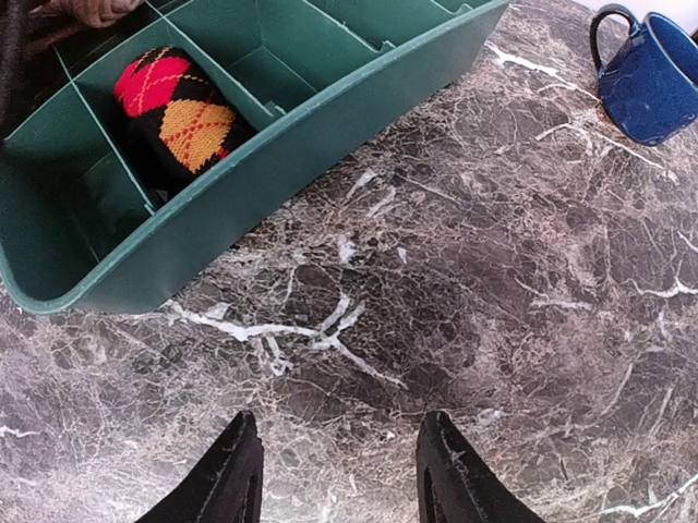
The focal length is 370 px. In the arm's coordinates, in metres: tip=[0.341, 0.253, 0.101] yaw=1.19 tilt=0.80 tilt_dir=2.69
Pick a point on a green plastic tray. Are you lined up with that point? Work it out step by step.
Green plastic tray: pixel (319, 73)
Where the gripper would land if lowered vertically: (328, 425)
Gap right in the image: about -0.008 m
Gap up in the image: about 0.198 m
Image right, in the arm's axes = (cos(yaw), sin(yaw)) = (cos(1.19), sin(1.19)) = (0.372, 0.928)
Image up, in the arm's axes = (-sin(yaw), cos(yaw)) = (-0.928, 0.372)
Move = gap right * image right + gap up * image up = -0.008 * (0.372, 0.928) + 0.198 * (-0.928, 0.372) = (-0.187, 0.066) m
New position = tip + move = (0.341, 0.253) + (-0.187, 0.066) = (0.154, 0.319) m
Length of the move = sqrt((-0.187)^2 + 0.066^2) = 0.198 m
Lined up (within 0.02 m)? 0.198 >= 0.02, so no
